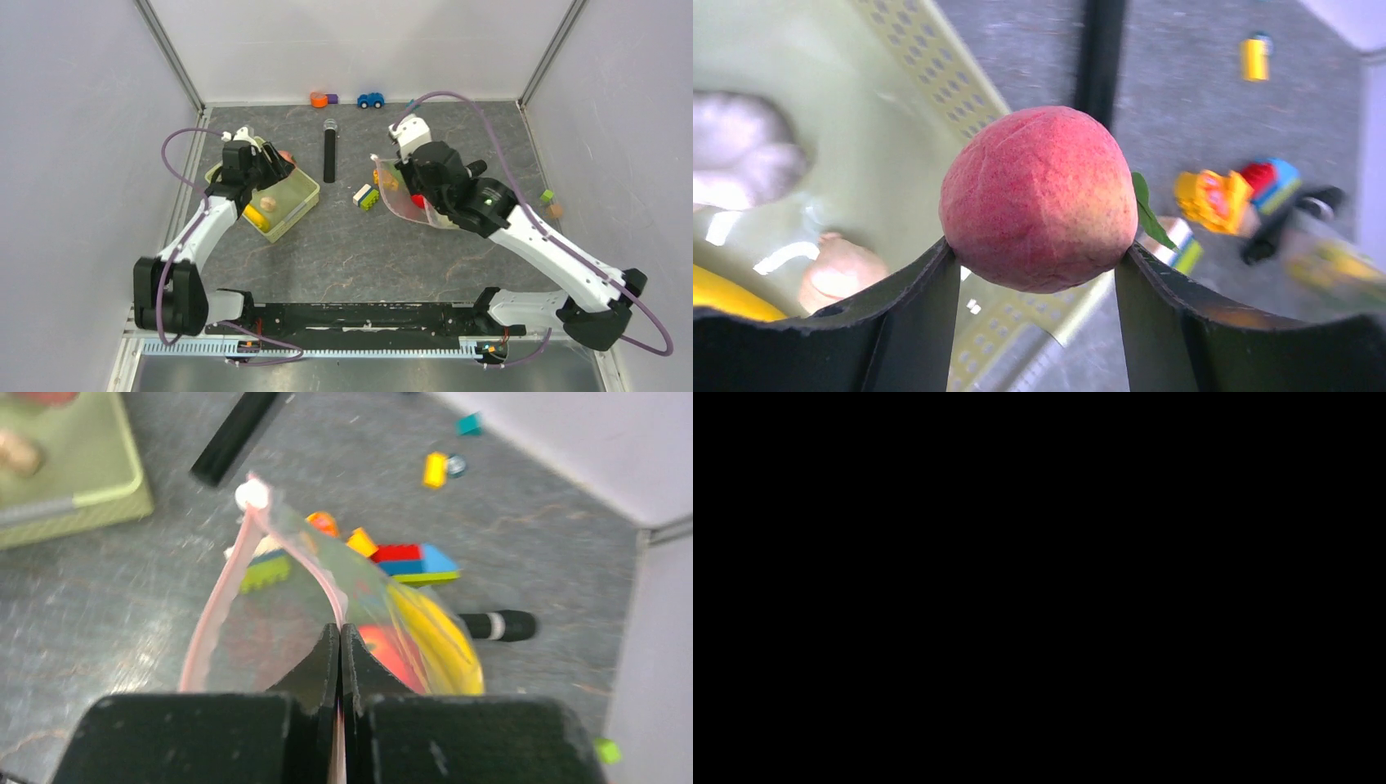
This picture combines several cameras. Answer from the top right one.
Find the true width of the pinkish fruit at [1040, 192]. Measure in cm. Answer: Somewhere near 6.4 cm.
Let me know the depth of the pinkish fruit at [1040, 192]. Measure in cm. Answer: Maybe 10.4 cm.
